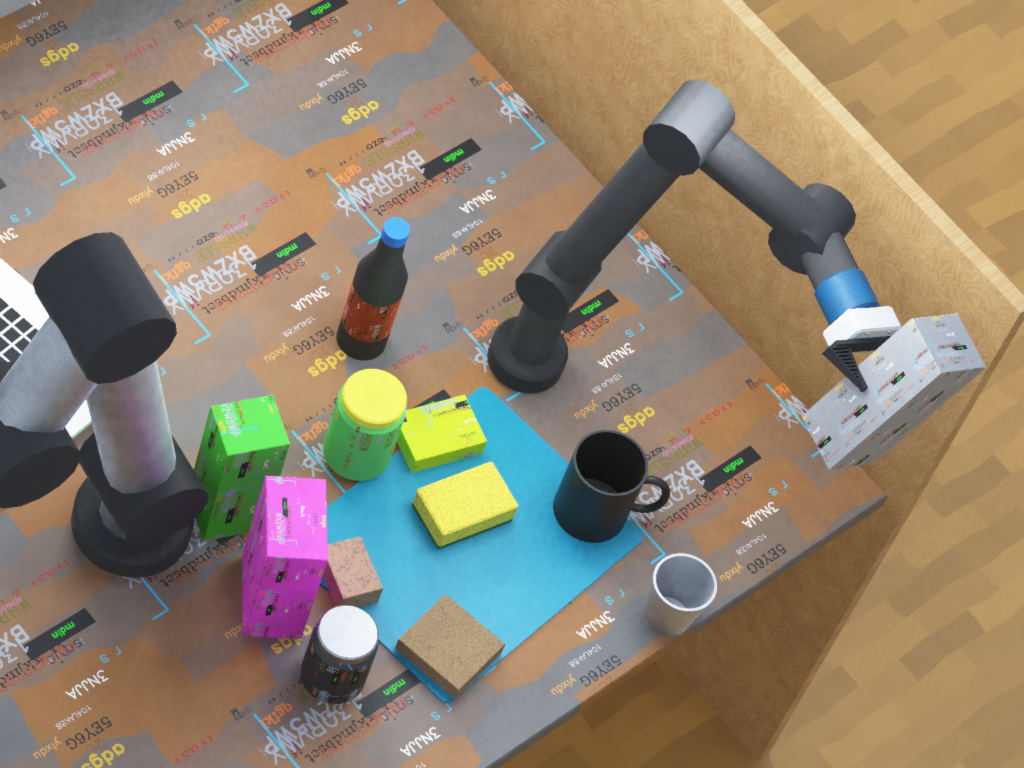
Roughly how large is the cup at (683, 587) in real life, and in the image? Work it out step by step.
Actual size ≈ 9.2 cm
Edges: (674, 635), (690, 555)
Apparent size = √((690 − 674)² + (635 − 555)²) = 82 px
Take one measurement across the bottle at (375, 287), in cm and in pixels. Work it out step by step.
Actual size ≈ 5.7 cm
Edges: (353, 280), (401, 296)
Apparent size = √((401 − 353)² + (296 − 280)²) = 51 px
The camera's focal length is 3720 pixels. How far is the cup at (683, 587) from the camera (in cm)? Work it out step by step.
Distance from the camera = focal length × actual size / apparent size = 3720 × 9.2 / 82 = 417.4 cm
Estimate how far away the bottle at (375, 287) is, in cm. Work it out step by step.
Distance from the camera = focal length × actual size / apparent size = 3720 × 5.7 / 51 = 415.8 cm
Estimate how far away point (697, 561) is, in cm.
420.6
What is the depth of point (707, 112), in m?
3.92
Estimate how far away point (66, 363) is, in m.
3.70
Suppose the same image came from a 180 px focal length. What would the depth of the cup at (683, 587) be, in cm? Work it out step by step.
Distance from the camera = focal length × actual size / apparent size = 180 × 9.2 / 82 = 20.2 cm
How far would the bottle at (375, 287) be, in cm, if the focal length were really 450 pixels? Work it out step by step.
Distance from the camera = focal length × actual size / apparent size = 450 × 5.7 / 51 = 50.3 cm
